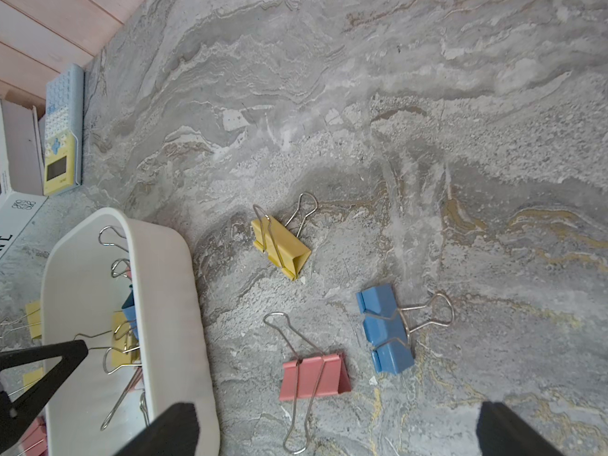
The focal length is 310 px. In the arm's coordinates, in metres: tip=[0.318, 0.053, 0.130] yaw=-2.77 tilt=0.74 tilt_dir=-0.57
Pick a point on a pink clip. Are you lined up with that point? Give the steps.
Pink clip: at (334, 383)
Going straight down, the gripper lands at: (429, 347)
Gap right in the image ≈ -0.062 m
Gap up in the image ≈ -0.026 m
Image right, in the arm's axes = (cos(yaw), sin(yaw)) = (cos(-2.77), sin(-2.77)) = (-0.932, -0.363)
Image up, in the arm's axes = (-sin(yaw), cos(yaw)) = (0.363, -0.932)
Move = gap right · image right + gap up · image up = -0.062 · (-0.932, -0.363) + (-0.026) · (0.363, -0.932) = (0.048, 0.047) m
Goal = tip + move = (0.318, 0.053) + (0.048, 0.047) = (0.366, 0.100) m
Length of the move = √(0.048² + 0.047²) = 0.067 m
Lined up (within 0.02 m)? 0.067 ≥ 0.02, so no
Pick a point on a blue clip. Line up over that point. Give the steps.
Blue clip: at (383, 323)
Going straight down, the gripper lands at: (429, 347)
Gap right in the image ≈ -0.023 m
Gap up in the image ≈ 0.014 m
Image right, in the arm's axes = (cos(yaw), sin(yaw)) = (cos(-2.77), sin(-2.77)) = (-0.932, -0.363)
Image up, in the arm's axes = (-sin(yaw), cos(yaw)) = (0.363, -0.932)
Move = gap right · image right + gap up · image up = -0.023 · (-0.932, -0.363) + 0.014 · (0.363, -0.932) = (0.027, -0.005) m
Goal = tip + move = (0.318, 0.053) + (0.027, -0.005) = (0.345, 0.048) m
Length of the move = √(0.027² + (-0.005)²) = 0.027 m
Lined up before the move (within 0.02 m)? 0.027 ≥ 0.02, so no
